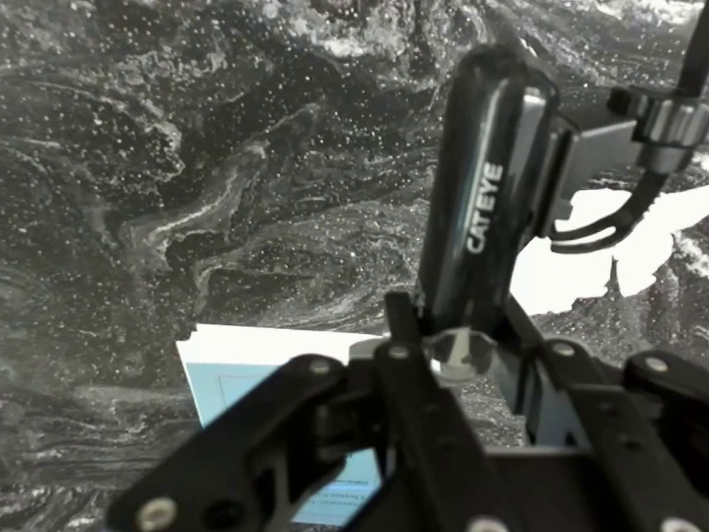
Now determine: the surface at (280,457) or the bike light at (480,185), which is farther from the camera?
the bike light at (480,185)
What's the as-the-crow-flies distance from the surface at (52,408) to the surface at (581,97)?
17.2 inches
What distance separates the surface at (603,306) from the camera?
13.8 inches
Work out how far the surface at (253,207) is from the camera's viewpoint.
12.1 inches
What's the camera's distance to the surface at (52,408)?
17.0 inches
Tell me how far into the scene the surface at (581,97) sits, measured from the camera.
10.3 inches
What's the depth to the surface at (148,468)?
19.2 inches
